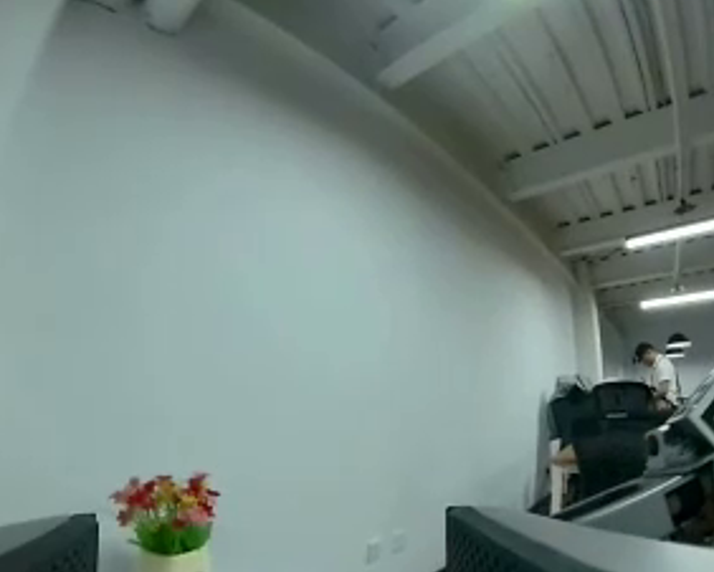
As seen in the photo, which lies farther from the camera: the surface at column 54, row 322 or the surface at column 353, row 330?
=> the surface at column 353, row 330
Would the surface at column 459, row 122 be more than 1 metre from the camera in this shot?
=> yes
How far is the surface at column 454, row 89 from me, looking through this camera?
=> 2.23 metres
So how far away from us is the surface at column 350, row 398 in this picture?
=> 1.47 metres
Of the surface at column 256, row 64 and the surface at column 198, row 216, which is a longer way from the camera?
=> the surface at column 256, row 64
